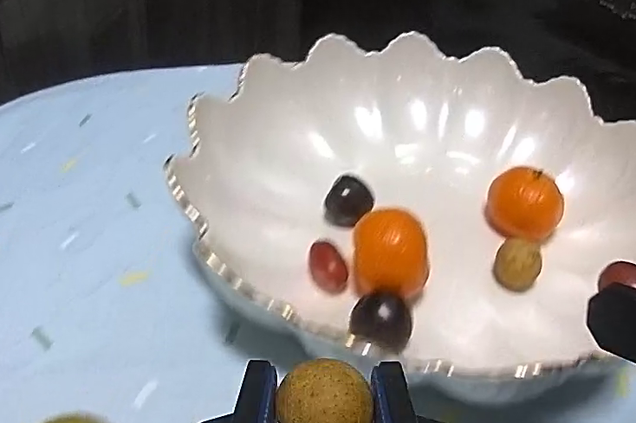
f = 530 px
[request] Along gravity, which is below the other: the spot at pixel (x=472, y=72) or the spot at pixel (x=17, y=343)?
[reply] spot at pixel (x=17, y=343)
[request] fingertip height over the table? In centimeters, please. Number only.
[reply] 9.1
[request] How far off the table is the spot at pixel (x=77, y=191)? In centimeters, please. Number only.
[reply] 0.0
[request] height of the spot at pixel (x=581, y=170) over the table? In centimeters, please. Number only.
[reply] 3.4
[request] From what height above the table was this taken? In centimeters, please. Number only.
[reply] 20.6
